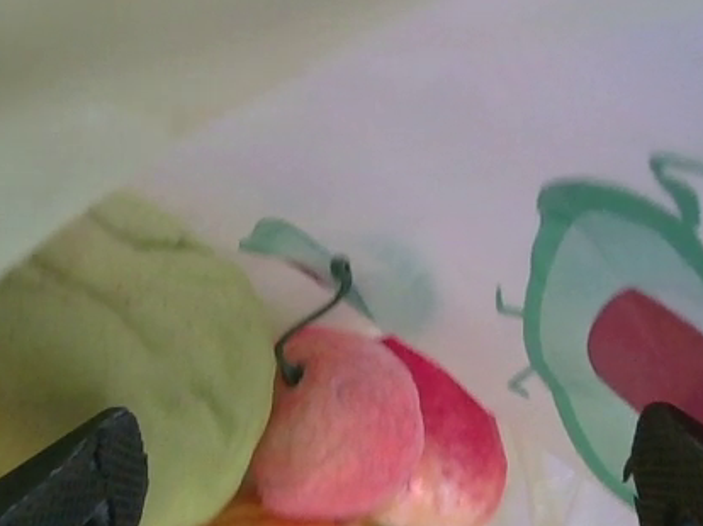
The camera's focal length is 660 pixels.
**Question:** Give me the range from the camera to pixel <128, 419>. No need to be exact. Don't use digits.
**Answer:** ten centimetres

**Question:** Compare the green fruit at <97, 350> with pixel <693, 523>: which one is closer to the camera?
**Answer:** pixel <693, 523>

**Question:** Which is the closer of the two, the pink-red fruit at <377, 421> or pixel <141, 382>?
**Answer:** pixel <141, 382>

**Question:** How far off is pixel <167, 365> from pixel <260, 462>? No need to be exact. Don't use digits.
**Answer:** three centimetres

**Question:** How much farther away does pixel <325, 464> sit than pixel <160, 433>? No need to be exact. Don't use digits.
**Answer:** two centimetres

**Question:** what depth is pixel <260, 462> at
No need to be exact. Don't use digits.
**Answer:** fourteen centimetres

